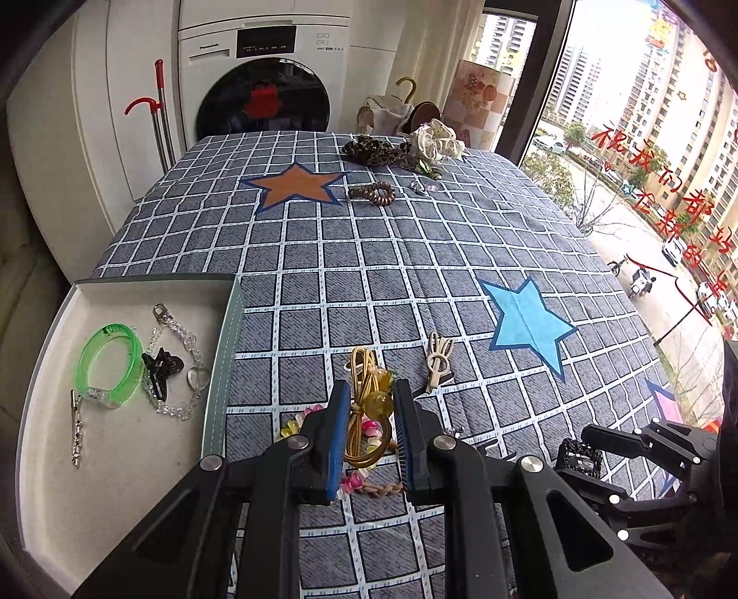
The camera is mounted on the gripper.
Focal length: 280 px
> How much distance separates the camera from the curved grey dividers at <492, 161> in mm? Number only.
can't see any curved grey dividers
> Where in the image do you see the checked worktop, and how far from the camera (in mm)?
<369, 257>, 281 millimeters
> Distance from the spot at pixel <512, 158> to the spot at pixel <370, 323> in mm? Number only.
1001
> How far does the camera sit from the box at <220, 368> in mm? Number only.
163
